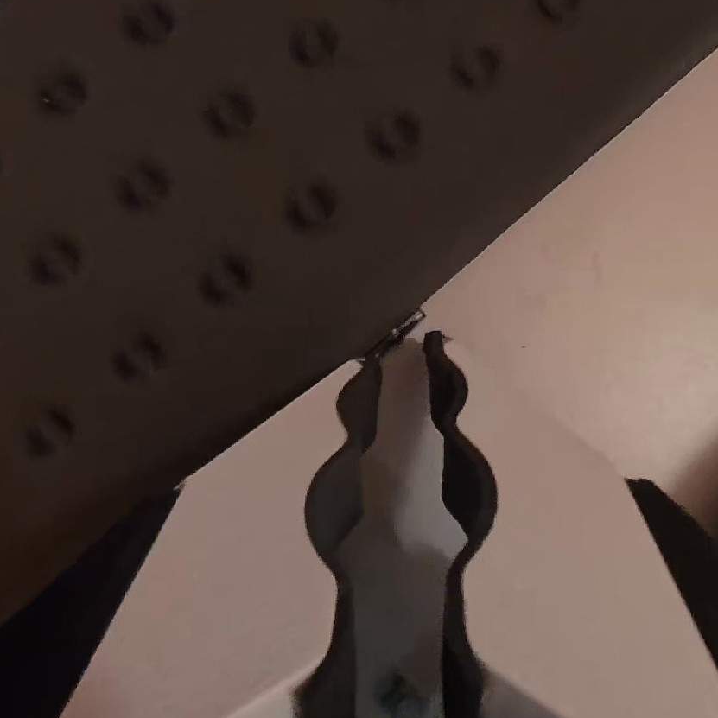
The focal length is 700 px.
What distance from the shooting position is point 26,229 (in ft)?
0.451

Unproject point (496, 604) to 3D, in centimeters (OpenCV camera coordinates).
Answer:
(1.5, 2.7, 7.4)

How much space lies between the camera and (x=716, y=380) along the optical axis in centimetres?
15.8

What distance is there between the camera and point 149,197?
0.139 metres

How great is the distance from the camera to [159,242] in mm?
138

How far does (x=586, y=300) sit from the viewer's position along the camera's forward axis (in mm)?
160

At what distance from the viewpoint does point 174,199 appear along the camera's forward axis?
0.456 ft

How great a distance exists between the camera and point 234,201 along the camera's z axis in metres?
0.139

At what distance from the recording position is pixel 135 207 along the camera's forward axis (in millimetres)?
139

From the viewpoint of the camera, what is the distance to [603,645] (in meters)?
0.069
